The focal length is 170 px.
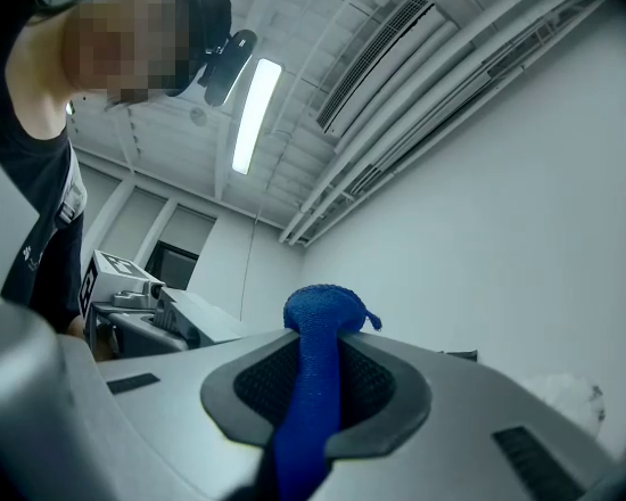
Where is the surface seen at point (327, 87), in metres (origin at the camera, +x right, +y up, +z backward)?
(0.103, 1.391, -1.116)

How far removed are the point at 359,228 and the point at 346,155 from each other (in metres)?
0.749

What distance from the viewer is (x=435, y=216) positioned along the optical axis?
0.963m

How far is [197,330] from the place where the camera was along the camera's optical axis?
0.090m

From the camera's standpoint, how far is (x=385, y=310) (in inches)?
43.34

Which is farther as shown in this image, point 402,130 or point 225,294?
point 225,294

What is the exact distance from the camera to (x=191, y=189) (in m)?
2.286

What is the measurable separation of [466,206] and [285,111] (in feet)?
5.565

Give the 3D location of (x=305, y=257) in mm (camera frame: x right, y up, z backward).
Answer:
(-129, -127, -2953)

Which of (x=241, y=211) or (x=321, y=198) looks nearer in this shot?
(x=321, y=198)

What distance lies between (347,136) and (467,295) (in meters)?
1.424

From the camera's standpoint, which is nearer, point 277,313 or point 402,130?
point 402,130

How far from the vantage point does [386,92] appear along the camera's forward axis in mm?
882

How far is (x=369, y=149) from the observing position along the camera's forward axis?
135.4 centimetres

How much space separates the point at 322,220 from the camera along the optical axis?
2708mm

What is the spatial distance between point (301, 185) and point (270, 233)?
105.8 cm

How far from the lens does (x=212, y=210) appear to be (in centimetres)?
253.1

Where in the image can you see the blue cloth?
(315, 382)
